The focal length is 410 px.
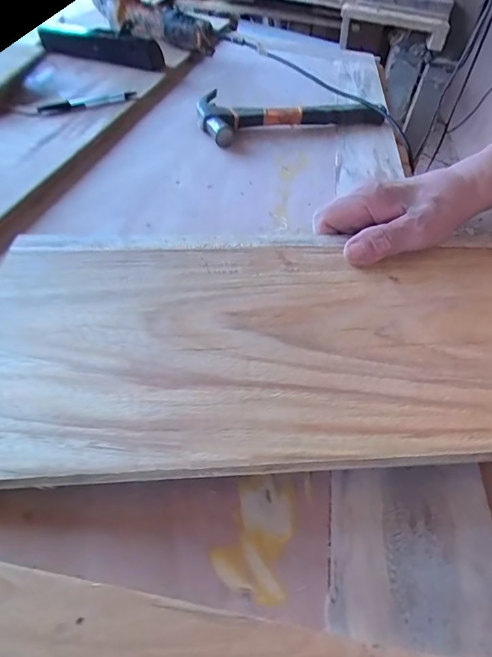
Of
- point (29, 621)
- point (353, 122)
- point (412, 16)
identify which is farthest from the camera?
point (412, 16)

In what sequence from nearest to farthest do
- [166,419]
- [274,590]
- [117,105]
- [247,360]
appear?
1. [274,590]
2. [166,419]
3. [247,360]
4. [117,105]

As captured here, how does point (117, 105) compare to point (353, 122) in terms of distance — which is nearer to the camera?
point (117, 105)

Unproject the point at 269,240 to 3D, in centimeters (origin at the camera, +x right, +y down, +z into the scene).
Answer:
(2.0, -7.6, 35.3)

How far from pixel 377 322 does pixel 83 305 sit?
0.675ft

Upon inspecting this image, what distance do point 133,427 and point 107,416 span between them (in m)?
0.016

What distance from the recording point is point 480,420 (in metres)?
0.236

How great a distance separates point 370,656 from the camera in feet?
0.557

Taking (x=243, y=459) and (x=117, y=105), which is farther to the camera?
(x=117, y=105)

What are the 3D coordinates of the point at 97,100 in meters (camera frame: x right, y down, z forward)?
(-0.208, -0.319, 0.573)

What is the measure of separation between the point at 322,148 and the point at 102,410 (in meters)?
0.510

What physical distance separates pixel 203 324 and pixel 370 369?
0.371ft

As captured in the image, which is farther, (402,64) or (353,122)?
(402,64)

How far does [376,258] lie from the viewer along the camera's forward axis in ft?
1.088

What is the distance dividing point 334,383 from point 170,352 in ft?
0.339

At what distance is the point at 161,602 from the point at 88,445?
8.2 cm

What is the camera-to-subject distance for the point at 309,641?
172 millimetres

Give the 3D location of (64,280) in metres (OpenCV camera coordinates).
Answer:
(-0.135, -0.036, 0.303)

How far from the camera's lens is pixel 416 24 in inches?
47.51

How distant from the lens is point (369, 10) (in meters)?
1.214

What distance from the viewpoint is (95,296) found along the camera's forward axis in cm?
29.2

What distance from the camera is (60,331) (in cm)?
26.9

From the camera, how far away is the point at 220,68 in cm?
79.7
